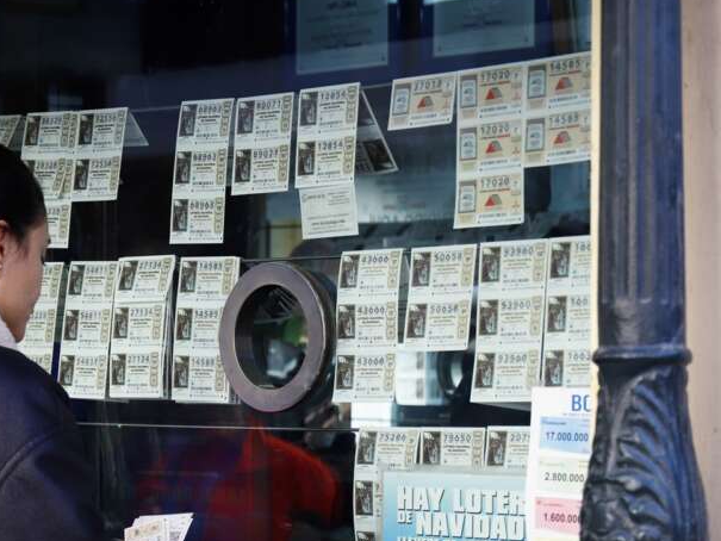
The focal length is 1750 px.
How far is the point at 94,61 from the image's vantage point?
449 centimetres

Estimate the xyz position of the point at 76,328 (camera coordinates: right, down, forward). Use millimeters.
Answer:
(-722, 146, 4418)

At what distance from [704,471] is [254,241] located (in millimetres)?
1490

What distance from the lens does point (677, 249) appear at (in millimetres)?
2883

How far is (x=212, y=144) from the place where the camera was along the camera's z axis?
427 centimetres

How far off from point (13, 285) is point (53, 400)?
0.26m

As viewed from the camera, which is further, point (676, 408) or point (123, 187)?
point (123, 187)

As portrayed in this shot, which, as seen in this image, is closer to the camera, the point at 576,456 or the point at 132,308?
the point at 576,456

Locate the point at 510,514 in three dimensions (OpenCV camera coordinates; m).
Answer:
(0.32, 0.51, 3.67)

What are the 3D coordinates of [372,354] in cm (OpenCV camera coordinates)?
(3, 19, 397)

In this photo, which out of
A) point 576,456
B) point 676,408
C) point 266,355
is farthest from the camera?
point 266,355

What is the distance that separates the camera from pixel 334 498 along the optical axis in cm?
398

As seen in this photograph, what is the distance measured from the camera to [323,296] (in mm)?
4038

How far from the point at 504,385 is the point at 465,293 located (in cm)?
24

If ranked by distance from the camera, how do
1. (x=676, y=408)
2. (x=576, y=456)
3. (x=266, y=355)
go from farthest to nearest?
(x=266, y=355) > (x=576, y=456) > (x=676, y=408)

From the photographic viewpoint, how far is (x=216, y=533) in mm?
4190

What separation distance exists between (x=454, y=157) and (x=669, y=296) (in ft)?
3.68

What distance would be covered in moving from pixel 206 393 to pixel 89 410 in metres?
0.37

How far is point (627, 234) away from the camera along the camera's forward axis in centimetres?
288

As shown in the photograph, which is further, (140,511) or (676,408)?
(140,511)

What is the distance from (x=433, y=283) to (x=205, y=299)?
63 cm

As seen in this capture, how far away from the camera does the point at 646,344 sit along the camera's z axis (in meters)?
2.85

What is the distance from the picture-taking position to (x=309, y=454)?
403 cm
